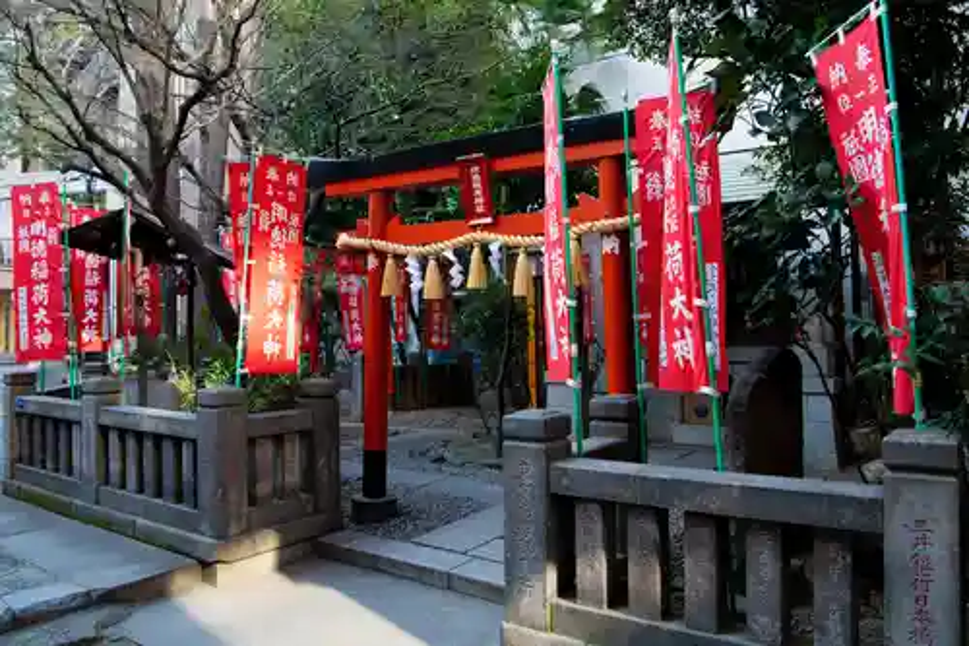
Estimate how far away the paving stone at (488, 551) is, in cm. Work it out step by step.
Opposite edges: (468, 553), (504, 553)
Actual span ~ 31.9 cm
Span in pixels = 504 - 468 = 36 px
Focal length ~ 730 px
Distance = focal length * actual span / span in pixels = 730 * 31.9 / 36 = 646.9 cm
